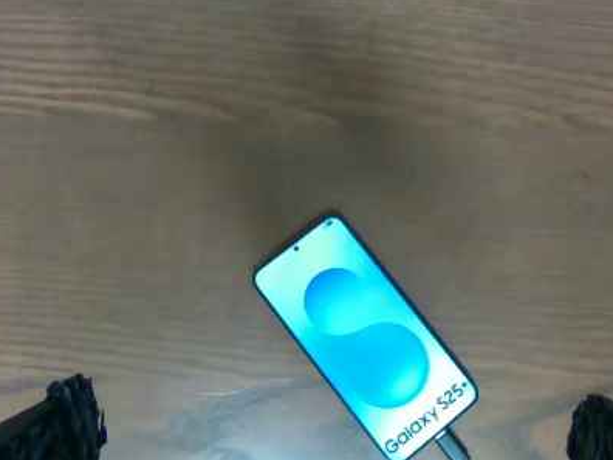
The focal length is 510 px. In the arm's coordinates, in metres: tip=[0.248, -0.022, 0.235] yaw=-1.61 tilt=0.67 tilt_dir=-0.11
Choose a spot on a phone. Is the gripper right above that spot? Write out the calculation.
Phone: pixel (398, 378)
Where the gripper would land: (311, 374)
Error right in the picture ≈ 0.056 m
Error up in the picture ≈ -0.002 m
Picture right, in the arm's axes = (cos(yaw), sin(yaw)) = (cos(-1.61), sin(-1.61)) = (-0.039, -0.999)
Picture up, in the arm's axes = (-sin(yaw), cos(yaw)) = (0.999, -0.039)
Move = error right · picture right + error up · picture up = 0.056 · (-0.039, -0.999) + (-0.002) · (0.999, -0.039) = (-0.004, -0.056) m
Target = tip + move = (0.248, -0.022) + (-0.004, -0.056) = (0.244, -0.078) m
Length of the move = √((-0.004)² + (-0.056)²) = 0.056 m
Lined up (within 0.02 m)? 0.056 ≥ 0.02, so no
